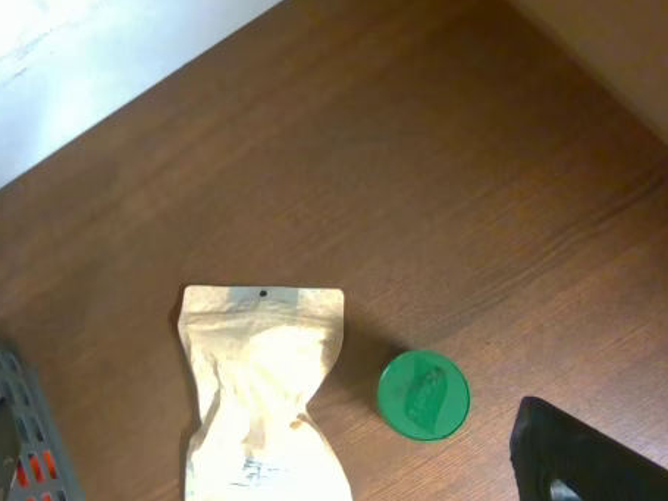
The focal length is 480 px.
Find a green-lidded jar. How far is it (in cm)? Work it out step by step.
Position in the image: (425, 397)
Edges: (378, 395), (469, 395)
Size in pixels = 469 − 378 = 91 px
Physical size ≈ 6.4 cm
Depth = focal length × physical size ÷ size in pixels = 480 × 6.4 ÷ 91 = 33.8 cm
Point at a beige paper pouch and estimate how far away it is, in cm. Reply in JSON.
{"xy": [262, 332], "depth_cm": 43.0}
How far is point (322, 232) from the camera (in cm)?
48.3
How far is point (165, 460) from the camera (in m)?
0.448
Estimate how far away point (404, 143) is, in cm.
49.5
